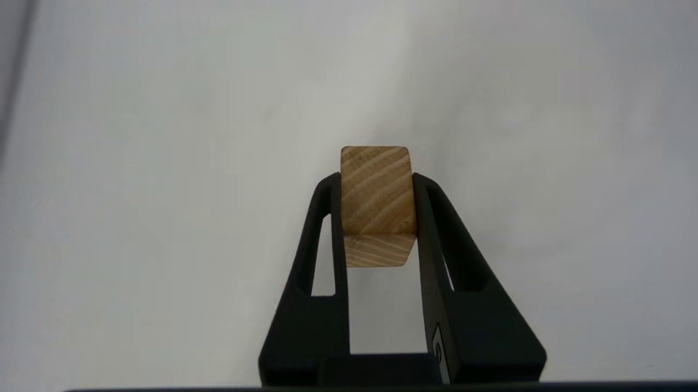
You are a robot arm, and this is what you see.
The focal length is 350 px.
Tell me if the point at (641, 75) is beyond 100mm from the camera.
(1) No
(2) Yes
(2)
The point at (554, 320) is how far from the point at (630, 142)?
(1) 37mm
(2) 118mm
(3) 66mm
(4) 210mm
(2)
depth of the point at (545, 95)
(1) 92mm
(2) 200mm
(2)
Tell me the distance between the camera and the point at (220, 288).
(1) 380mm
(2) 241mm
(2)
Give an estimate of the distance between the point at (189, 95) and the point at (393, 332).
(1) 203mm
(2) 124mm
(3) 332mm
(1)
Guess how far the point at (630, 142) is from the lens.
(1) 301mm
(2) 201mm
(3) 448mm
(2)
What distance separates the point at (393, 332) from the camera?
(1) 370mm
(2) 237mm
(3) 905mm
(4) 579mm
(2)
